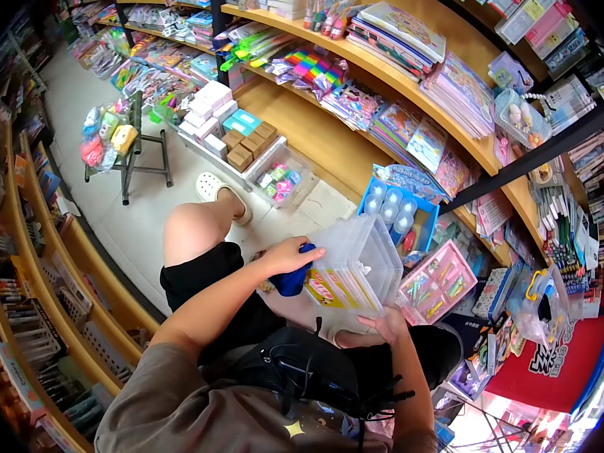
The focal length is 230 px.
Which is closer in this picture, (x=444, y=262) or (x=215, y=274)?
(x=215, y=274)

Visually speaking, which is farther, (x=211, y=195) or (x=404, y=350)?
(x=211, y=195)

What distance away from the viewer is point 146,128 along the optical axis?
3.033 feet

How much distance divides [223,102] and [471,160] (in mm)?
929

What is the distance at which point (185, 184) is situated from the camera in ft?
2.858

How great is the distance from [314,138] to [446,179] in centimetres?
53.7

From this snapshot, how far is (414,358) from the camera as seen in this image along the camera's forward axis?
15.00 inches

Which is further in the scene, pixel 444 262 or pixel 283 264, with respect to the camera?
pixel 444 262

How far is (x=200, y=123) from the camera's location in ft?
2.433

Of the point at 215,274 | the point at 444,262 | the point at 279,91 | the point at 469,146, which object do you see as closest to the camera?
the point at 215,274

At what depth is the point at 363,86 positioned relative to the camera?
64.0 centimetres

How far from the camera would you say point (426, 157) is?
532 millimetres

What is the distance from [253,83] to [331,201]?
2.143 feet

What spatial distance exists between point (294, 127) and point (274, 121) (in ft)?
0.294

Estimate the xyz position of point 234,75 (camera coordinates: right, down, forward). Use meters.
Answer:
(-0.312, -0.704, 0.887)

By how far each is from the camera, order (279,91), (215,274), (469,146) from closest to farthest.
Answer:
(215,274) → (469,146) → (279,91)

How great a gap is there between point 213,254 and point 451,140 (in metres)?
0.755

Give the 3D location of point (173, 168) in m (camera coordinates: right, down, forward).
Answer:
(-0.555, -0.251, 0.873)

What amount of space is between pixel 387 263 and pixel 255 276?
14.03 inches

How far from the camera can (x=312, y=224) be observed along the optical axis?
3.032ft

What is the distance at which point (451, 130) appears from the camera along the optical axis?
1.403 feet

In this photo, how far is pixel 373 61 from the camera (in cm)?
41.2

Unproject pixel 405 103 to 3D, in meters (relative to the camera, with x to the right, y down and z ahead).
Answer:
(0.320, -0.381, 0.594)
